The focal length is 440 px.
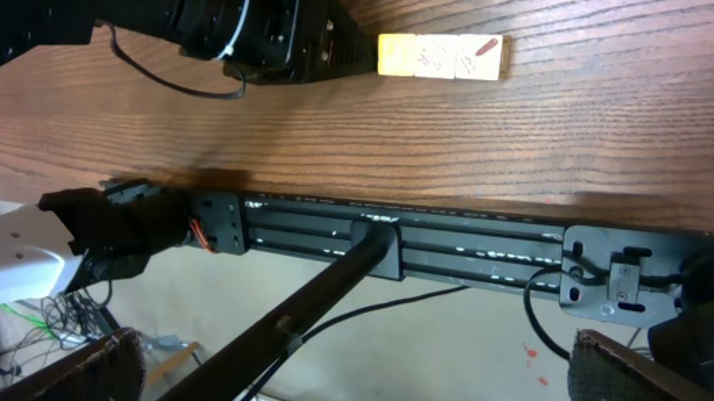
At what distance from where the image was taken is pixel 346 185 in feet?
1.36

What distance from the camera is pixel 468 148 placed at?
1.150 feet

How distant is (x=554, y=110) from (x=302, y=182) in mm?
236

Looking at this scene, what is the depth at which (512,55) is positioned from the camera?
31.6 cm

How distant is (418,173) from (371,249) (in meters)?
0.08

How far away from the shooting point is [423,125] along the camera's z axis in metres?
0.36

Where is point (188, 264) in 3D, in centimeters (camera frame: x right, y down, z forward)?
(-72.8, 27.5, 190.1)

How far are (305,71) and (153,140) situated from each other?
326mm

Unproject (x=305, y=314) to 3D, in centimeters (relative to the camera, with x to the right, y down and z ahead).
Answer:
(-3.3, 7.2, 28.2)

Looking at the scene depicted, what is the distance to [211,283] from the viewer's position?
1.87 m

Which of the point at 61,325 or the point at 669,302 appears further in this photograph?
the point at 61,325

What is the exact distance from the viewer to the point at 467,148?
351 mm

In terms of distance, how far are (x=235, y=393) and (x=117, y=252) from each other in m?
0.24

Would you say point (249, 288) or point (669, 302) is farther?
point (249, 288)

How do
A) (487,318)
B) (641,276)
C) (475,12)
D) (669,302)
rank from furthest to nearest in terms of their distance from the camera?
(487,318), (475,12), (641,276), (669,302)

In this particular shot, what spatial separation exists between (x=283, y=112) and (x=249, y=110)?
43 mm

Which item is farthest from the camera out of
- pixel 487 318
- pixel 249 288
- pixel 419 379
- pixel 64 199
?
pixel 249 288

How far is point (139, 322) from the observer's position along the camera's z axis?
2.21 meters

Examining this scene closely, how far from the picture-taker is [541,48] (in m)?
0.31

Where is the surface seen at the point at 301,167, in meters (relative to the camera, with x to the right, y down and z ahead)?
(-0.055, -0.032, 0.434)

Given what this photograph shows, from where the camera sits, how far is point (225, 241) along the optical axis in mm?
474

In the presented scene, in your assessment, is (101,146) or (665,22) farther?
(101,146)

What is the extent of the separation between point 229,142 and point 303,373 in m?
1.53
